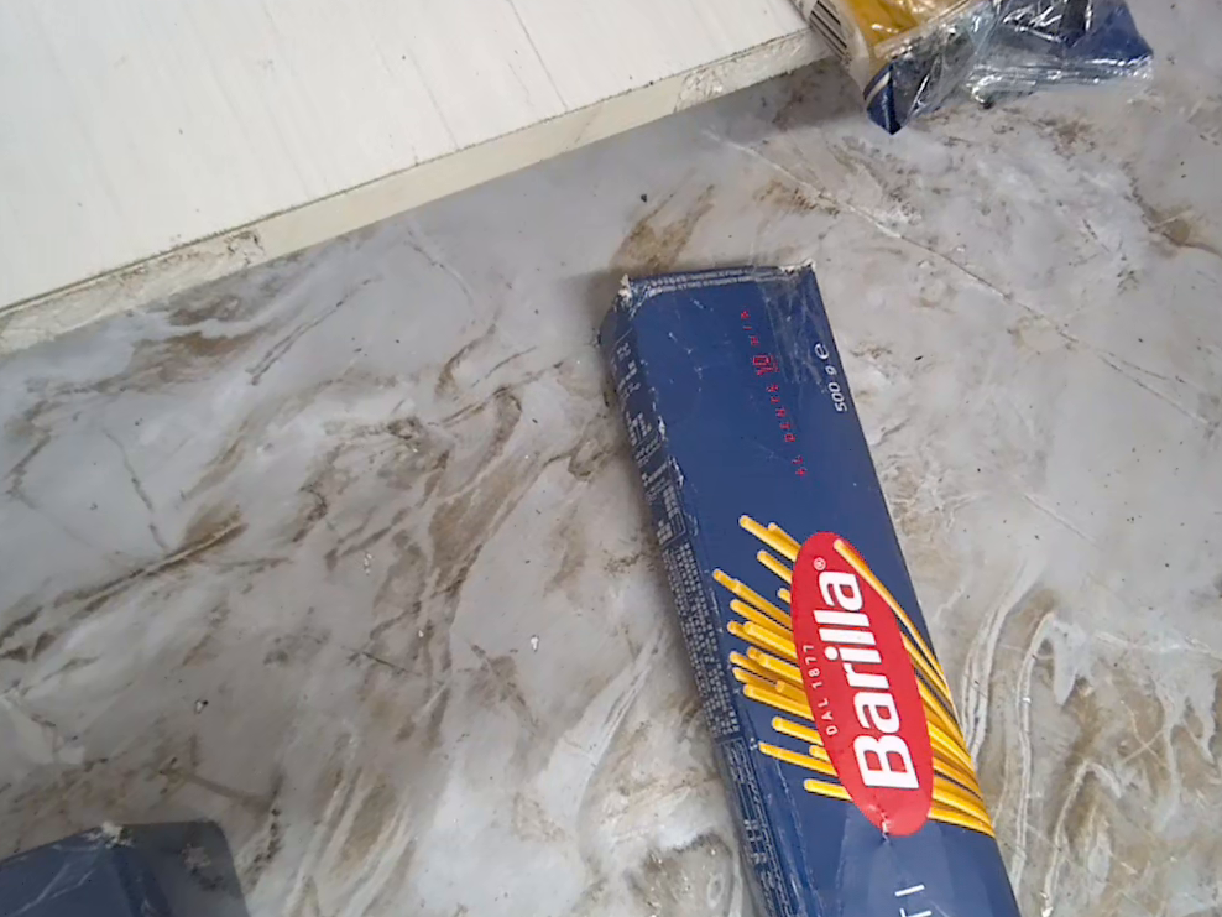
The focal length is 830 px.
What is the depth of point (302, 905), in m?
0.240
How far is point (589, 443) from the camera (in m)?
0.288
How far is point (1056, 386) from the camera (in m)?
0.323
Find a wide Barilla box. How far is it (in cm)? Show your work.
Pixel: (867, 832)
Endpoints: (727, 774), (955, 714)
Span in pixels = √((955 - 727)² + (774 - 714)²) = 236 px
Physical span ≈ 6.8 cm
Depth = focal length × physical span / span in pixels = 830 × 6.8 / 236 = 23.9 cm
